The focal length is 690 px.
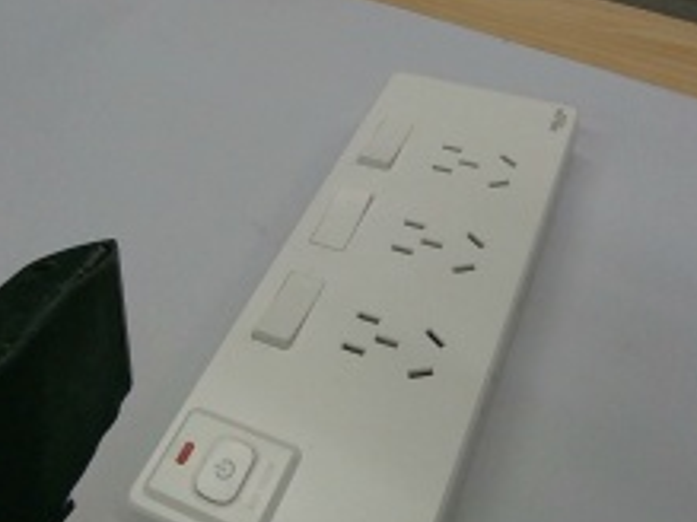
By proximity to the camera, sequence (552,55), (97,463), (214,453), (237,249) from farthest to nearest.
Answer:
(552,55)
(237,249)
(97,463)
(214,453)

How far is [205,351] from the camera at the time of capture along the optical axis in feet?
0.846

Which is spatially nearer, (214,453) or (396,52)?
(214,453)

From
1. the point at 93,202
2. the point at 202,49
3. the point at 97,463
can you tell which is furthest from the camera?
the point at 202,49

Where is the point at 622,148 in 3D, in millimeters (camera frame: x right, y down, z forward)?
(124, -51, 309)

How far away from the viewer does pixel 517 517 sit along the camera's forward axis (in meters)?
0.213

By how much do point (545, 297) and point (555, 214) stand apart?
43 mm

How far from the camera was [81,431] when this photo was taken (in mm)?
84

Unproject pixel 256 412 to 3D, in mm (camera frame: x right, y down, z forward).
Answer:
(-28, 46, 215)

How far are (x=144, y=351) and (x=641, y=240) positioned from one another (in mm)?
198

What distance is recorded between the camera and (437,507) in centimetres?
19.4

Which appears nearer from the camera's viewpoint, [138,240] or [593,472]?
[593,472]

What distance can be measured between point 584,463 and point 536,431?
17mm

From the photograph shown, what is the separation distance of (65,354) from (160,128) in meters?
0.279

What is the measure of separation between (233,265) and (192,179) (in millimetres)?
57

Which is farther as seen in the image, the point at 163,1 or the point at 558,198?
the point at 163,1

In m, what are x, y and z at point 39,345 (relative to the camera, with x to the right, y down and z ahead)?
(-0.033, 0.009, 0.074)

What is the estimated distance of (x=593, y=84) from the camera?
0.339m

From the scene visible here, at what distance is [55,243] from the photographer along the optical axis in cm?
29.8

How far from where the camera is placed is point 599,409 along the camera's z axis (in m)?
0.233

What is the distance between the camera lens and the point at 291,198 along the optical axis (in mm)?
303

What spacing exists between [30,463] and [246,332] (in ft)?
0.527

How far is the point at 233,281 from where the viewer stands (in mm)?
277
